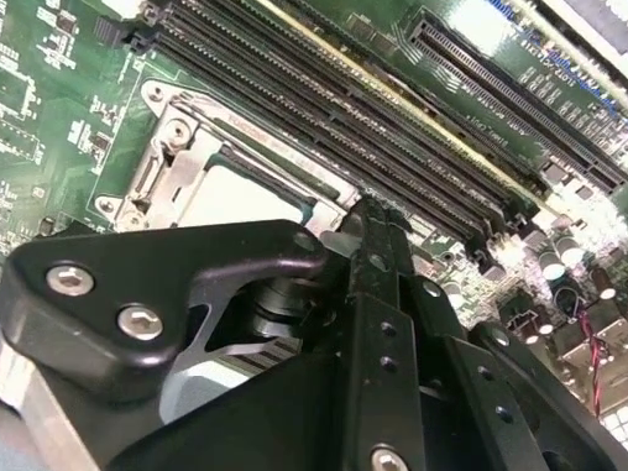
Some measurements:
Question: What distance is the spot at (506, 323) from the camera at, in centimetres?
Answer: Maybe 20.3 cm.

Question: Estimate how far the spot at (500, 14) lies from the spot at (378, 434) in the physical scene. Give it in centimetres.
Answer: Best guess: 13.0 cm.

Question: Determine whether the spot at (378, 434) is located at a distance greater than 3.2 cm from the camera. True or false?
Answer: true

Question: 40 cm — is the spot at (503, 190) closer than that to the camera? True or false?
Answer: true

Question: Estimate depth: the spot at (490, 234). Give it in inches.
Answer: 6.9 in, roughly.

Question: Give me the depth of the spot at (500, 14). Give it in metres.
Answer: Looks like 0.144 m.

